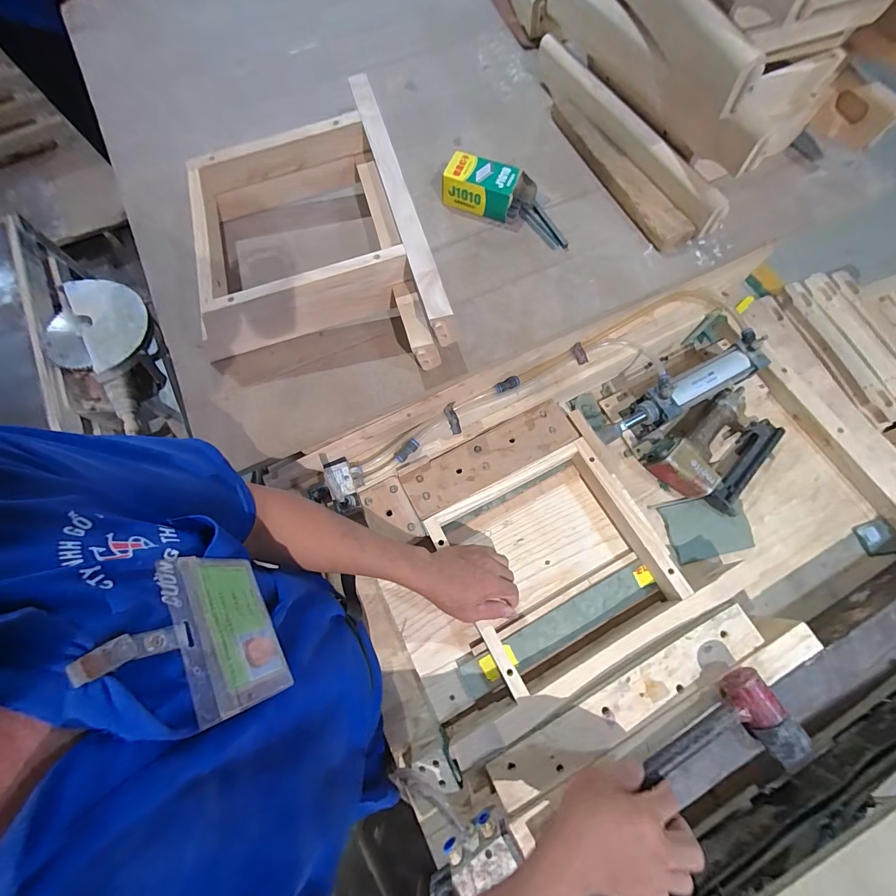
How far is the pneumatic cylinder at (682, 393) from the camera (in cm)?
66.4
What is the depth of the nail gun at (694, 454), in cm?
65.9
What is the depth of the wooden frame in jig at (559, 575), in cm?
58.4
